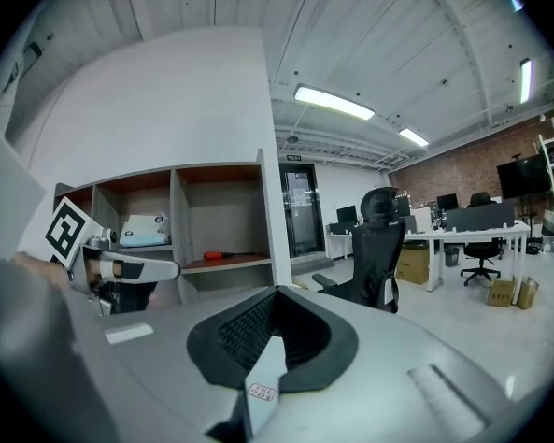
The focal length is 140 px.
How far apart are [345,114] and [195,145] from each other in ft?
8.545

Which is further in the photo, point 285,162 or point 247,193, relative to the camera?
point 285,162

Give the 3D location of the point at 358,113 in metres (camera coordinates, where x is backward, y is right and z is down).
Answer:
(-1.425, 1.069, -1.425)

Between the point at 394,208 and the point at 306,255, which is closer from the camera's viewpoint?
the point at 394,208

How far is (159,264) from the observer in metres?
0.128

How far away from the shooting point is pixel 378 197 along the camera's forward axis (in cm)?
66.8

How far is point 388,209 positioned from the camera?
66.1 cm

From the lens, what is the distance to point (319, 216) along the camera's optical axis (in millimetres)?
3459

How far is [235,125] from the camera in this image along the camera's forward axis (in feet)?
1.642

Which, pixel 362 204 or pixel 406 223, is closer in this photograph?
pixel 362 204

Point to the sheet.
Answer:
[259,373]

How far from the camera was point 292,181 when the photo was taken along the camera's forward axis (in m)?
3.459

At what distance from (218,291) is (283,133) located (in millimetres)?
2603

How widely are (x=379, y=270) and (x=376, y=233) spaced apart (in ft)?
0.952

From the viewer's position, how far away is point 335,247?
3402 mm

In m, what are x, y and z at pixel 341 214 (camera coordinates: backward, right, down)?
(-2.995, 1.447, -0.155)

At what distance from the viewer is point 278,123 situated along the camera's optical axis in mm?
2111

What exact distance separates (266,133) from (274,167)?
16.4 cm
